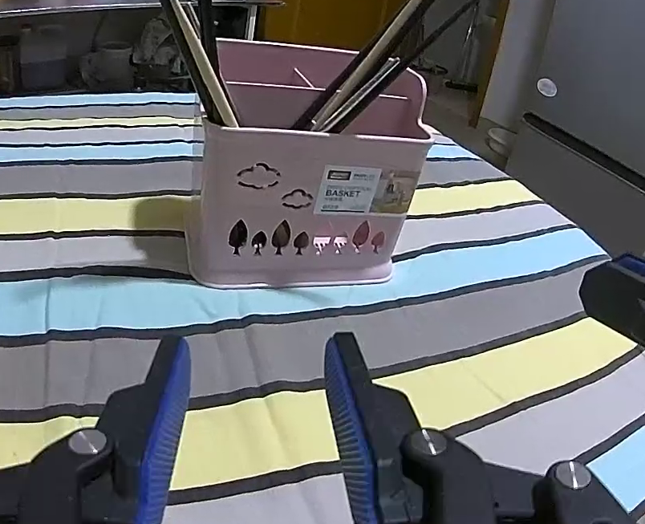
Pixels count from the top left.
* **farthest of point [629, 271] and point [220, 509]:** point [220, 509]
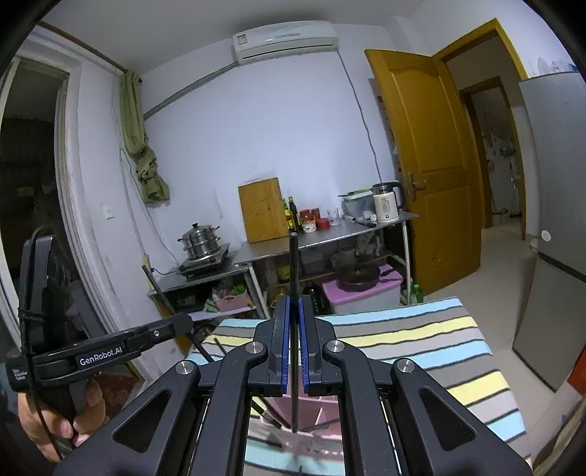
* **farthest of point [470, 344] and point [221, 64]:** point [221, 64]
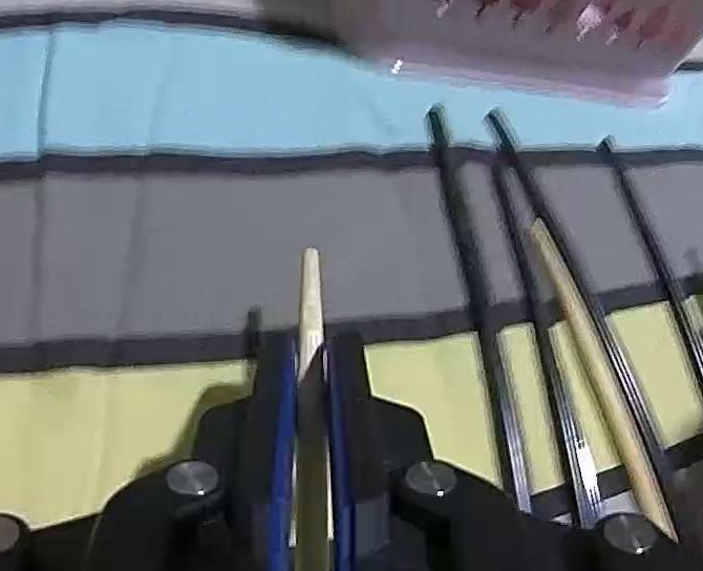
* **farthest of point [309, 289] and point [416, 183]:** point [416, 183]
